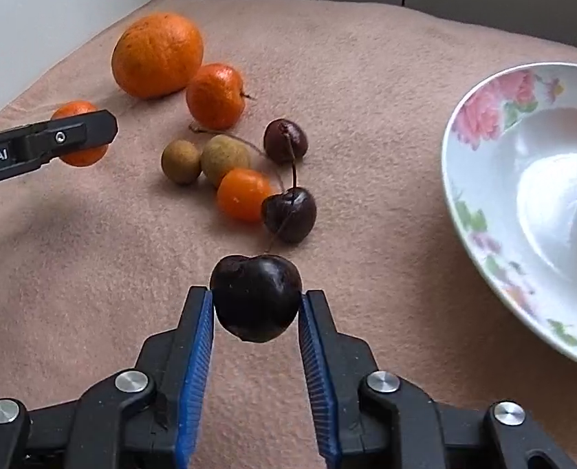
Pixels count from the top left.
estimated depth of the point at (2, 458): 2.0in
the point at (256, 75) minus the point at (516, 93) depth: 3.7in
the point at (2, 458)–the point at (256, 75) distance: 11.1in
